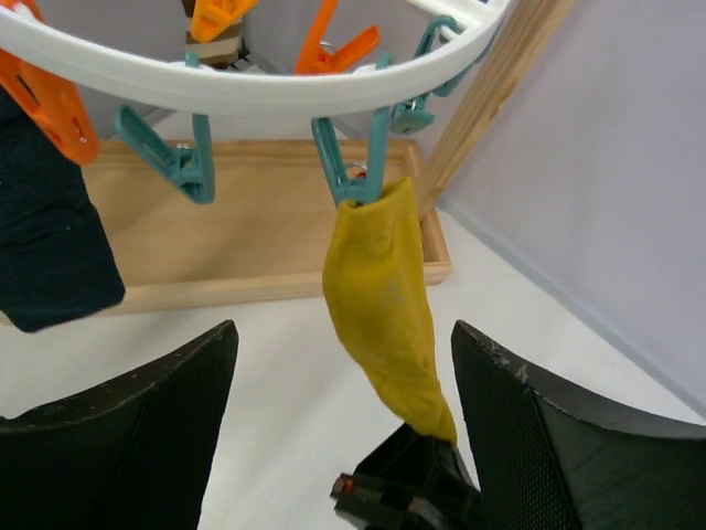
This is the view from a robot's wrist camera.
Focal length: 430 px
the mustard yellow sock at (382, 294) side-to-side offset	1.7 cm right
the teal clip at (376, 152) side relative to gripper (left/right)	Right
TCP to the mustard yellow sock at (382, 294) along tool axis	3.7 cm
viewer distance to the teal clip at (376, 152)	16.9 cm
